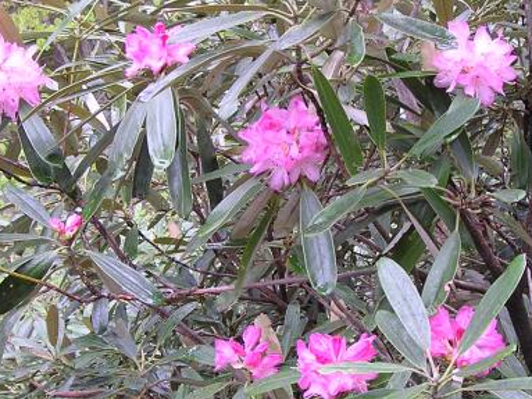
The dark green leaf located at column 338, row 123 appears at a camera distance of 1.02 m.
